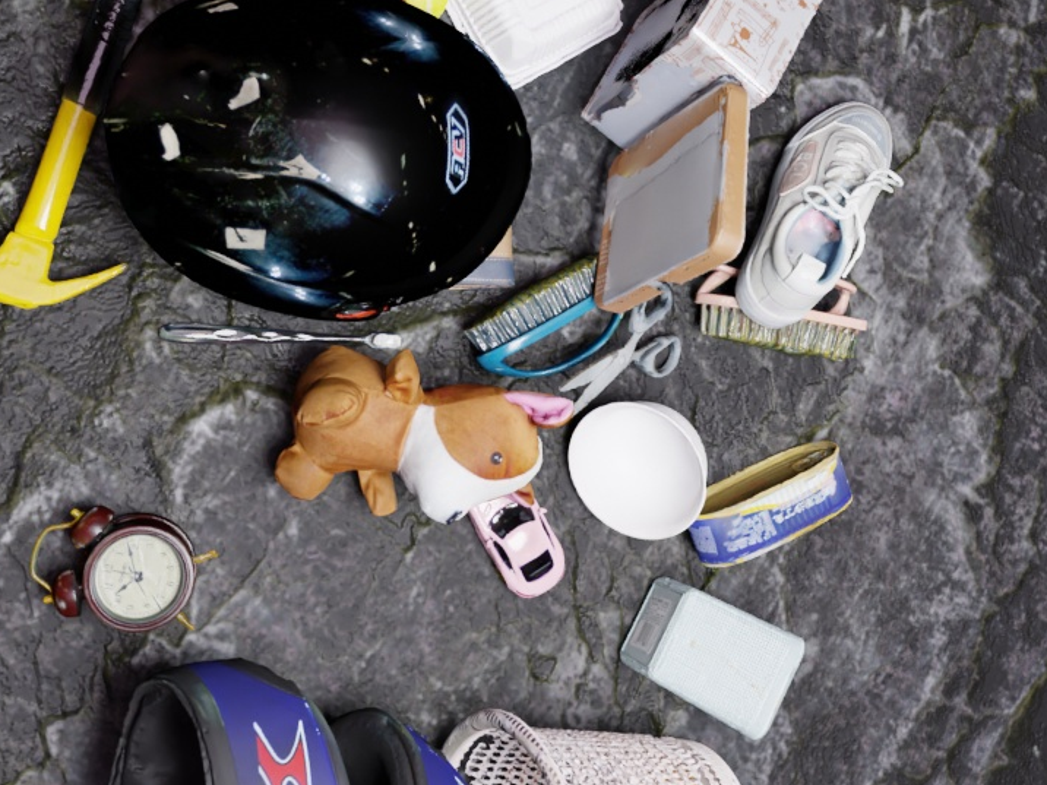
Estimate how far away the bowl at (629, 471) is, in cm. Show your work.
Edges: (568, 467), (707, 467)
True size parallel to the image plane: about 11.2 cm
Size in the image = 707 - 568 = 139 px
Focal length: about 1340 px
Distance from the camera = focal length * true size / size in the image = 1340 * 11.2 / 139 = 108.0 cm
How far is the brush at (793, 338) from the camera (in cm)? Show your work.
Edges: (695, 302), (867, 323)
True size parallel to the image plane: about 14.6 cm
Size in the image = sqrt((867 - 695)^2 + (323 - 302)^2) = 173 px
Distance from the camera = focal length * true size / size in the image = 1340 * 14.6 / 173 = 113.1 cm
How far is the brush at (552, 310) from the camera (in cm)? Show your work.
Edges: (465, 334), (596, 264)
True size parallel to the image plane: about 11.8 cm
Size in the image = sqrt((596 - 465)^2 + (334 - 264)^2) = 149 px
Distance from the camera = focal length * true size / size in the image = 1340 * 11.8 / 149 = 106.1 cm
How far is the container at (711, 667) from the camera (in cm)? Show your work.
Edges: (633, 621), (786, 693)
True size parallel to the image plane: about 13.8 cm
Size in the image = sqrt((786 - 633)^2 + (693 - 621)^2) = 169 px
Distance from the camera = focal length * true size / size in the image = 1340 * 13.8 / 169 = 109.4 cm
